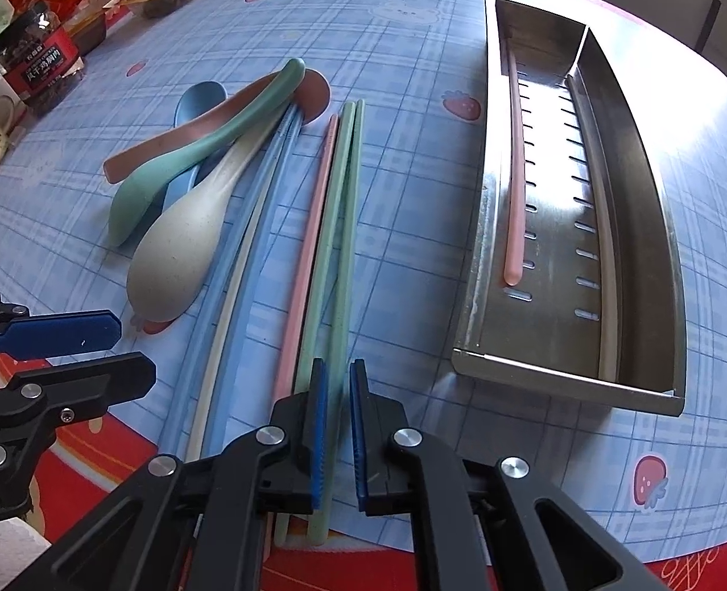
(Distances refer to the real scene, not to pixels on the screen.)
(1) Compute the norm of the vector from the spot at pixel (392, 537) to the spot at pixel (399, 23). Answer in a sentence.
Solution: They're about 34.6 cm apart.
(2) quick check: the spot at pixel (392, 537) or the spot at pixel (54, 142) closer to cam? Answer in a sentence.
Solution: The spot at pixel (392, 537) is closer.
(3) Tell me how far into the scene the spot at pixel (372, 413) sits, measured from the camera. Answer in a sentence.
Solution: It's 9.5 cm away.
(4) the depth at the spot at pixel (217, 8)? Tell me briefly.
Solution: 28.3 cm from the camera.
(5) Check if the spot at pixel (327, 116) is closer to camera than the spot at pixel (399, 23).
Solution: Yes
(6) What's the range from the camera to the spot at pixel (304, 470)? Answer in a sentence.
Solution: It's about 7.4 cm away.
